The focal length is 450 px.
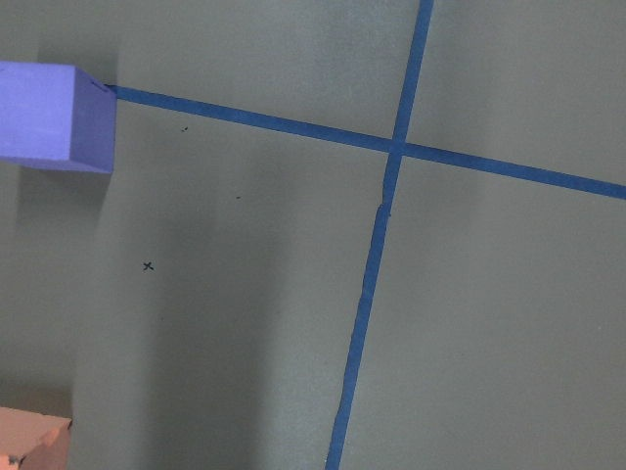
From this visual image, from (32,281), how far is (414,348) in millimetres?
291

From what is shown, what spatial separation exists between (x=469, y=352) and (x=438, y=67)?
216mm

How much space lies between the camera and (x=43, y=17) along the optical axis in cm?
33.9

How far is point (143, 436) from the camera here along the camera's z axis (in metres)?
0.340

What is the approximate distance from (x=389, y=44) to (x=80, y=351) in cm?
32.7

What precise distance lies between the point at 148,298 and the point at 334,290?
14.0 centimetres

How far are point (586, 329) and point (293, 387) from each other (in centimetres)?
22.4

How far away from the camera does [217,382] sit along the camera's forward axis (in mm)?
340

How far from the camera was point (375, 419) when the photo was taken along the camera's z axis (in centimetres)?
34.0

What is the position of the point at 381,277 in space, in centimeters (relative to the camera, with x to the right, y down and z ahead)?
(5.1, 3.3, 34.0)

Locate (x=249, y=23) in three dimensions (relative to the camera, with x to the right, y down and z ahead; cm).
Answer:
(-4.8, -15.7, 33.9)

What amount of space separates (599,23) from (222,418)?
1.347ft

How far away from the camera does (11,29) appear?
339 millimetres

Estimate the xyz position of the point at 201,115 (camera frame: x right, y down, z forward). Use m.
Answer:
(-0.085, -0.089, 0.339)

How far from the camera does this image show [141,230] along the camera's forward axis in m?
0.340

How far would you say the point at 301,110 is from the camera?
339mm

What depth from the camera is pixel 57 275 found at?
0.340 meters

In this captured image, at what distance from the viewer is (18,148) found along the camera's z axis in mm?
279
